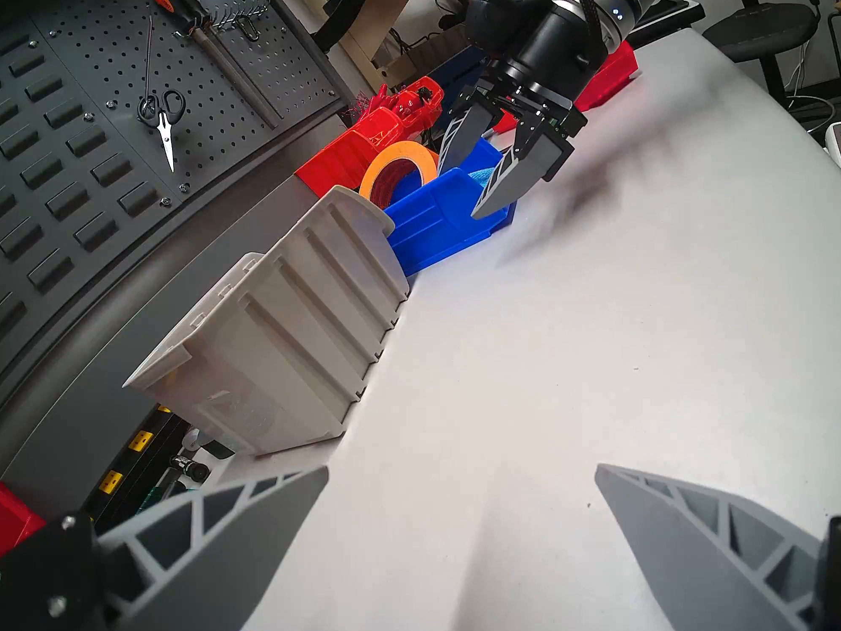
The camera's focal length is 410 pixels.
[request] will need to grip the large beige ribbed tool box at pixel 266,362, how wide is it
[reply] 9.2 inches
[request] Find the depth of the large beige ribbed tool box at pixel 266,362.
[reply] 10.3 inches
